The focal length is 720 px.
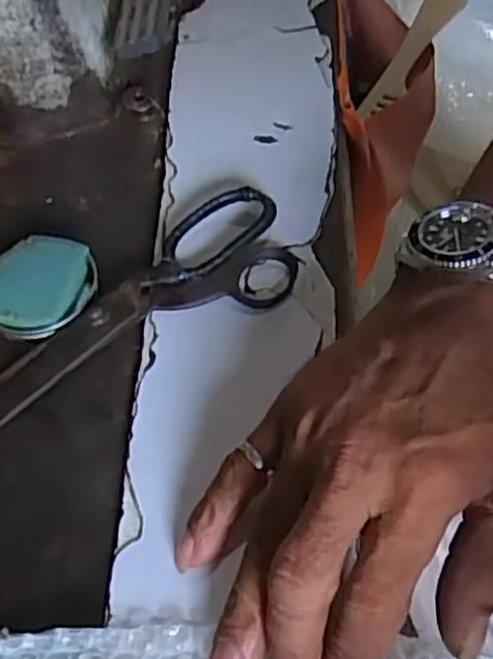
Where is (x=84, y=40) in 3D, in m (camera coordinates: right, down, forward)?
(-0.085, -0.154, 0.389)

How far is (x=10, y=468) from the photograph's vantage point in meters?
0.32

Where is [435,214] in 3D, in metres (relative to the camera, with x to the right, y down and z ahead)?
(0.080, -0.048, 0.293)

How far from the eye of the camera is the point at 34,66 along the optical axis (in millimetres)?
383

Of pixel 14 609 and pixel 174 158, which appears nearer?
pixel 14 609

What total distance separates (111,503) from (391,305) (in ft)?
0.47

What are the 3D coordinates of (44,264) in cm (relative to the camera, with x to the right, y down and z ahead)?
(-9.8, -3.2, 36.4)

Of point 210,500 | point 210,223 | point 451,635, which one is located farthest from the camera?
point 210,223

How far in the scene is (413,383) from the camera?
0.840 feet

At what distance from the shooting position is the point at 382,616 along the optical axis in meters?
0.23

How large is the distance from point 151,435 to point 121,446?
14 mm

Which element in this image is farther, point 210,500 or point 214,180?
point 214,180

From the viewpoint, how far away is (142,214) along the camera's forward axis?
397mm

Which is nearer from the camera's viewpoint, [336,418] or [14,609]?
[336,418]

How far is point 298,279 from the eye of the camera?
0.36 meters

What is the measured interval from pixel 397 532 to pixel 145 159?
0.884 feet

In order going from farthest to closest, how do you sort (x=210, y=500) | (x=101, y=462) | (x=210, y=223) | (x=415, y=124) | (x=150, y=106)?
(x=415, y=124) → (x=150, y=106) → (x=210, y=223) → (x=101, y=462) → (x=210, y=500)

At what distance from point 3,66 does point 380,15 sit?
0.31m

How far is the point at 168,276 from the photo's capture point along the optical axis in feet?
1.17

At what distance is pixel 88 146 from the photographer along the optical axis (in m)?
0.43

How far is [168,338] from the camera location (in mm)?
347

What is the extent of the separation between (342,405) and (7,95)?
262 millimetres

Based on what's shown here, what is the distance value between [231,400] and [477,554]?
12.9 centimetres
